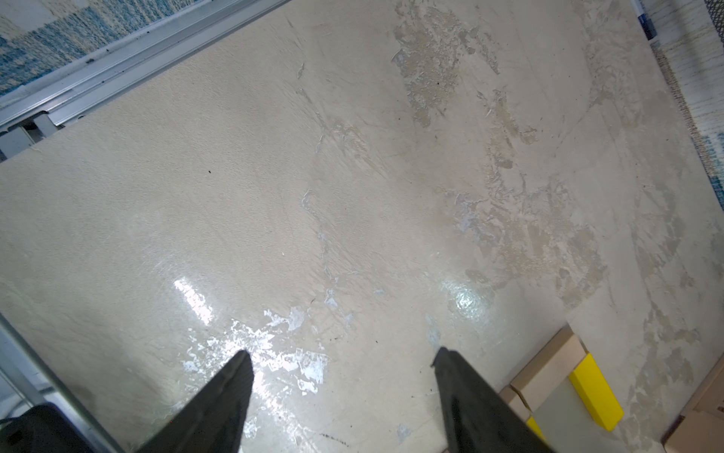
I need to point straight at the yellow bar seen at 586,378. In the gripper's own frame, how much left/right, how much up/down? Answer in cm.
26.3 centimeters to the right; 18.8 centimeters down
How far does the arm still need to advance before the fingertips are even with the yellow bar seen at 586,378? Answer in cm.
11.7 centimeters
